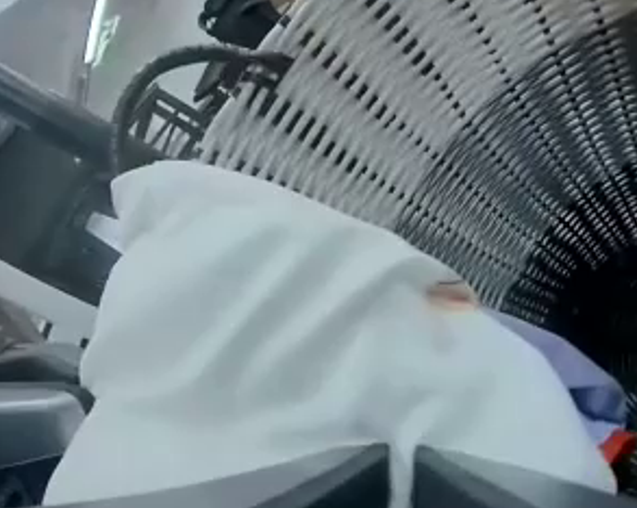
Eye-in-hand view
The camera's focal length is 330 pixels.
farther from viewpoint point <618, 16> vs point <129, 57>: point <129, 57>
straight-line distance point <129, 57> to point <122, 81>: 0.44 metres
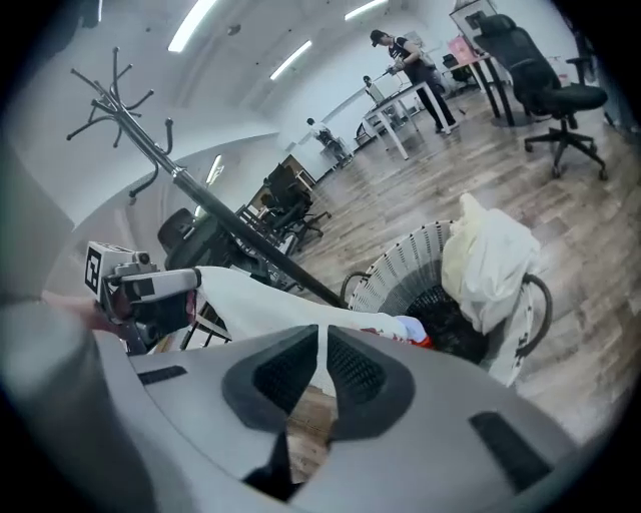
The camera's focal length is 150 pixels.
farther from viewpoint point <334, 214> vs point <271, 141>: point <271, 141>
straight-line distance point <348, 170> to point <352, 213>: 2.16 metres
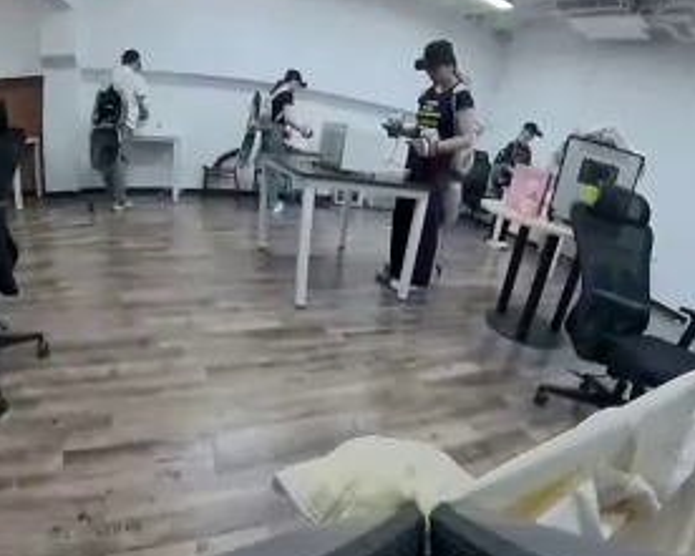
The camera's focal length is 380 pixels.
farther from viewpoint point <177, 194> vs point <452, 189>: point <177, 194>
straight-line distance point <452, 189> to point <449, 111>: 0.49 metres
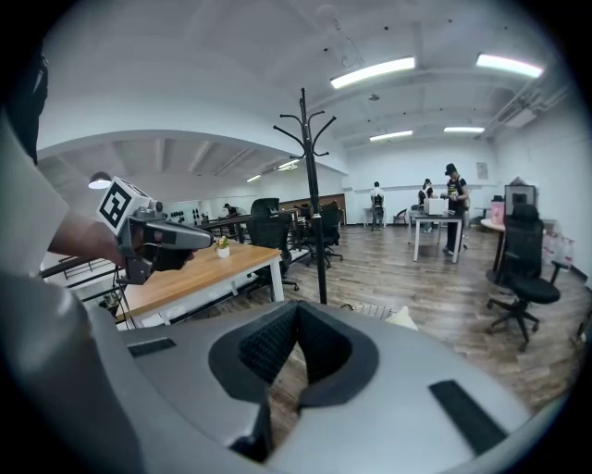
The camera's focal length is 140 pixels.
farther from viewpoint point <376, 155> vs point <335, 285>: point <376, 155>
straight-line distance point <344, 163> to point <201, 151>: 5.15 metres
